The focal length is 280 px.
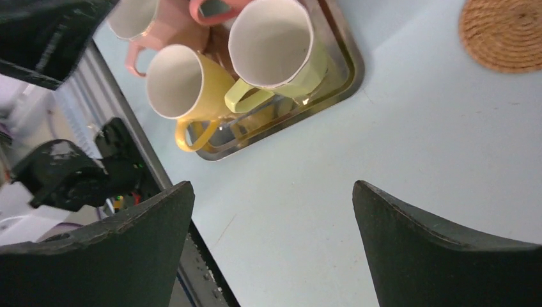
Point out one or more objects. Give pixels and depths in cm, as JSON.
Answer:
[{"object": "woven coaster", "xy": [505, 32], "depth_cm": 27.1}, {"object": "yellow cup", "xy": [176, 84], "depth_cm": 33.7}]

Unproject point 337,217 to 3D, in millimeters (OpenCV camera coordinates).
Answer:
(80, 78, 344)

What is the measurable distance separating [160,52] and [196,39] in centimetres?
7.8

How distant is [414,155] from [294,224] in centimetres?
17.1

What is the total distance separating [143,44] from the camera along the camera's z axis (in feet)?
1.058

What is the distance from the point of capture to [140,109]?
1.501 feet

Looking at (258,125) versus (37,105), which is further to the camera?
(37,105)

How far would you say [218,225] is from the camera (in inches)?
16.15

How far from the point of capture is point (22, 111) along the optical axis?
57.6cm

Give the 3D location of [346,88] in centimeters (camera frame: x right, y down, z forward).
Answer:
(8.7, -7.9, 32.6)

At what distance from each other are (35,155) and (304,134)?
336 millimetres

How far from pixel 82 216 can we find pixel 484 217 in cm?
61.1

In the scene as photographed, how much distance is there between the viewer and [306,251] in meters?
0.361

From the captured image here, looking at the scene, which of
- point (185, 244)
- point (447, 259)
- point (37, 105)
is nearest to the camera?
point (447, 259)

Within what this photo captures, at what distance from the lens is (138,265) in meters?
0.091

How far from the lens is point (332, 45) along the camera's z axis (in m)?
0.335

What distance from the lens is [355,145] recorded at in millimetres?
332

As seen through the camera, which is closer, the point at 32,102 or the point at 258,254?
the point at 258,254
